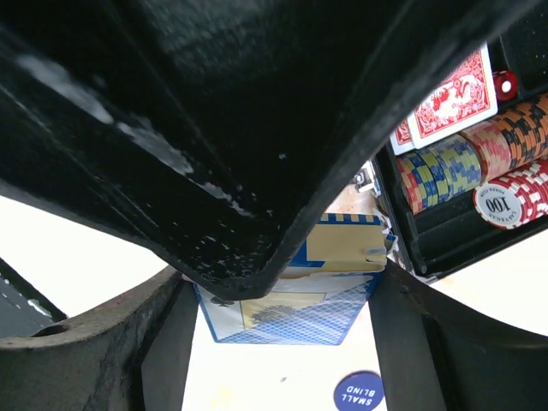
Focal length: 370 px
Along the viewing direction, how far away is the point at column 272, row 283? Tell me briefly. About 8.1 cm.
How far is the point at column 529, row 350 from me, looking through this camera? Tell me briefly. 4.4 cm, roughly.
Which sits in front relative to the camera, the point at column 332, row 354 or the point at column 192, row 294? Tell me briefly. The point at column 192, row 294 is closer.
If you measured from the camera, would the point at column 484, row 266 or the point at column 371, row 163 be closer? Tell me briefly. The point at column 371, row 163, I think.
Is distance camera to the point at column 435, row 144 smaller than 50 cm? yes
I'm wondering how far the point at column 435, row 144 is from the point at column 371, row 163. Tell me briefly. Just about 4.6 cm.
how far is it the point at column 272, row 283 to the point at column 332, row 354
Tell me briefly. ~26.4 cm
